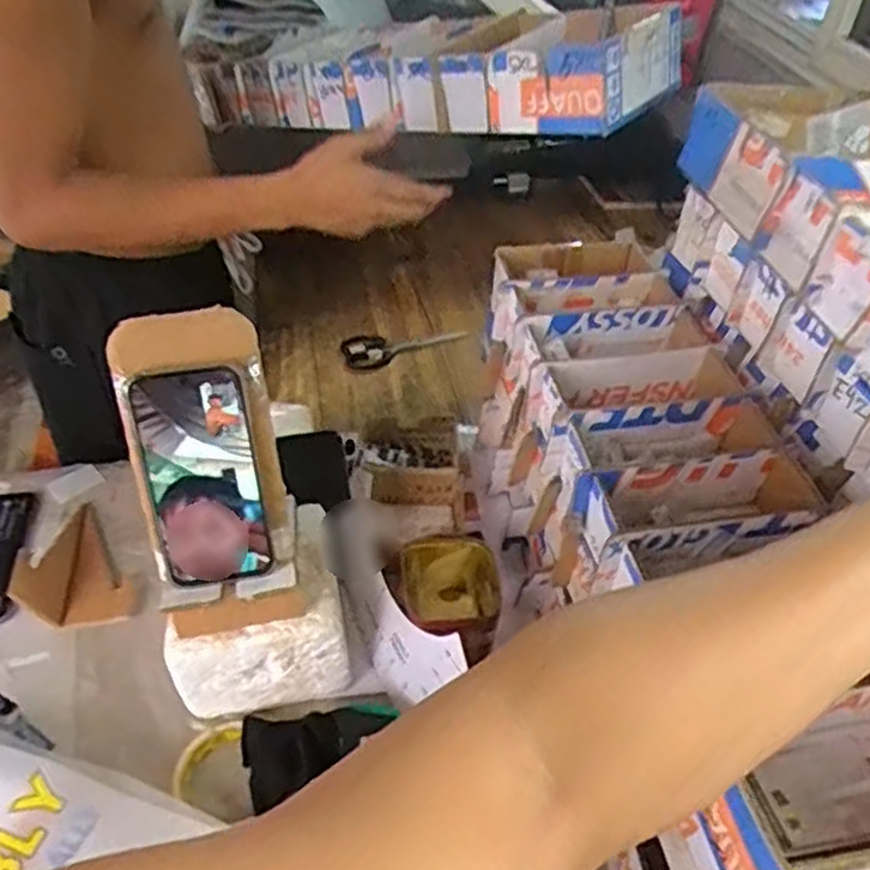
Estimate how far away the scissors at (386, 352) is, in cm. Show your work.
Opposite edges: (341, 343), (464, 338)
Actual size across the view ≈ 17.5 cm
Apparent size = √((464 - 341)² + (343 - 338)²) = 123 px
Focal length ≈ 800 px
Distance = focal length × actual size / apparent size = 800 × 17.5 / 123 = 113.8 cm
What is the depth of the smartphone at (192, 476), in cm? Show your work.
Opposite edges: (181, 371), (220, 583)
Actual size across the view ≈ 15.4 cm
Apparent size = √((220 - 181)² + (583 - 371)²) = 216 px
Distance = focal length × actual size / apparent size = 800 × 15.4 / 216 = 57.0 cm
